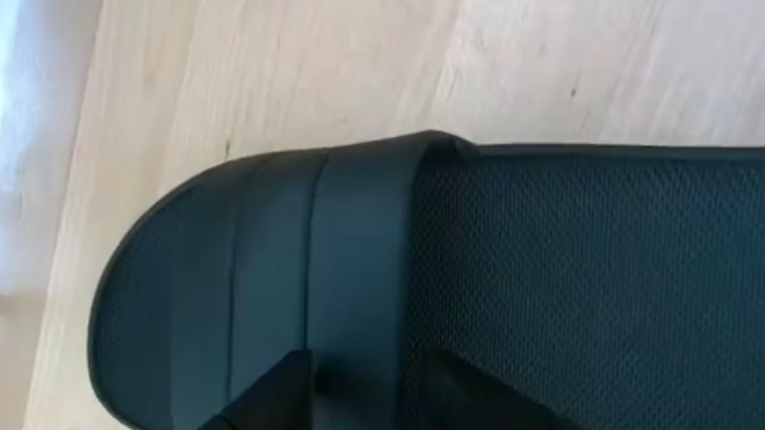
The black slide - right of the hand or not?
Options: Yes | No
Yes
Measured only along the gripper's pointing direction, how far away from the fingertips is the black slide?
1.4cm.
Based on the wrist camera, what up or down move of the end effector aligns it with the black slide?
Up by 1.9cm.
